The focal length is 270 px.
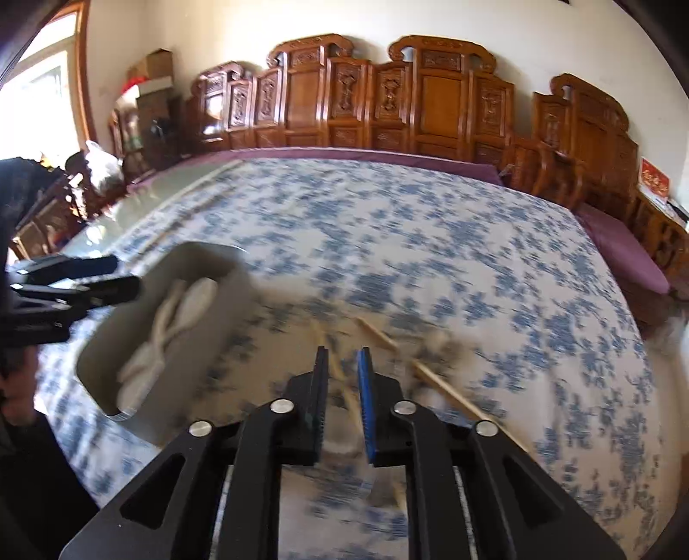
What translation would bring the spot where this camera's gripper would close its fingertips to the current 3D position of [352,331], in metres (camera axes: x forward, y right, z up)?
(0.113, 0.007, -0.001)

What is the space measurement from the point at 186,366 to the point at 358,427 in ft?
0.467

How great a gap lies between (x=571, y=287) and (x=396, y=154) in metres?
0.999

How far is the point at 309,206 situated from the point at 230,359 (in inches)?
11.76

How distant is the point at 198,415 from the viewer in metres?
0.179

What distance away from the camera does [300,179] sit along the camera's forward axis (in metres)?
0.541

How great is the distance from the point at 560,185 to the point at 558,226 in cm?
40.4

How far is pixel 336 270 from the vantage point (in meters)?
0.306

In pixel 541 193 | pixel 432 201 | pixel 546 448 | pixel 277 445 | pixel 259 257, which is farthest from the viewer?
pixel 541 193

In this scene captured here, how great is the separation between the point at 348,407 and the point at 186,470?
0.155 m

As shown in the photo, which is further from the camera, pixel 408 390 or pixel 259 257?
pixel 259 257

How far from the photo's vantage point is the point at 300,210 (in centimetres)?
42.3

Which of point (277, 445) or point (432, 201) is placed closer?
point (277, 445)

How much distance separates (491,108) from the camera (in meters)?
0.844

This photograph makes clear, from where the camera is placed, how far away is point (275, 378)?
0.684 feet

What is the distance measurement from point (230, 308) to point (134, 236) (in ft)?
1.311

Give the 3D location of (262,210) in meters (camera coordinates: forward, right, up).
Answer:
(0.436, -0.141, 0.142)

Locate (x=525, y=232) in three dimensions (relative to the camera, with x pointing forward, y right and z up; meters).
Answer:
(0.373, 0.315, 0.101)

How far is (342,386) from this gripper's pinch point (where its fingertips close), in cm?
8.3

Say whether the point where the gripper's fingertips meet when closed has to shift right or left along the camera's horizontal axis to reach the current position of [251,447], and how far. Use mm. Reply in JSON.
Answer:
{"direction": "left", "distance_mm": 25}

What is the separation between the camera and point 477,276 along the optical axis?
0.964 feet

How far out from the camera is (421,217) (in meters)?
0.397

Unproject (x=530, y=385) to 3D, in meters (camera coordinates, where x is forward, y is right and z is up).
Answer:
(0.185, 0.169, -0.085)

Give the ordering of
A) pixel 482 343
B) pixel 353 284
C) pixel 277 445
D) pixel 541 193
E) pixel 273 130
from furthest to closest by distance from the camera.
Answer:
1. pixel 273 130
2. pixel 541 193
3. pixel 353 284
4. pixel 482 343
5. pixel 277 445

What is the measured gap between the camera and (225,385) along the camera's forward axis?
0.662ft

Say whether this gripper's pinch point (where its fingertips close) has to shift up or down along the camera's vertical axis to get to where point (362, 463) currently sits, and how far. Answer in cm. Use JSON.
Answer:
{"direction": "down", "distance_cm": 8.3}
